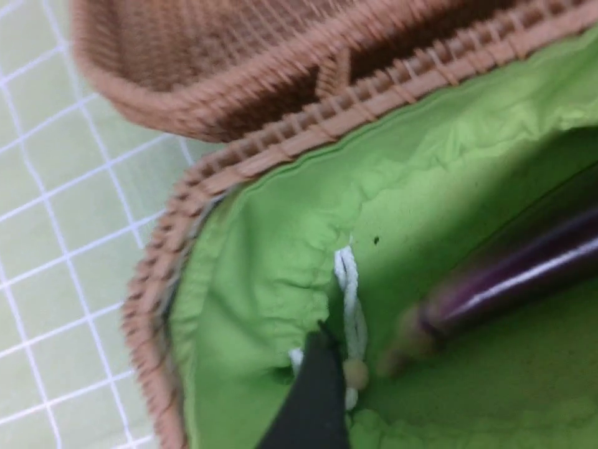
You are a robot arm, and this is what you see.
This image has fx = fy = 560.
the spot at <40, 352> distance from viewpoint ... 32.7 centimeters
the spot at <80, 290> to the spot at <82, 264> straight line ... 1.5 centimeters
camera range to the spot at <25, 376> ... 32.8 centimeters
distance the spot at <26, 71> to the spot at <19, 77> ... 0.6 centimeters
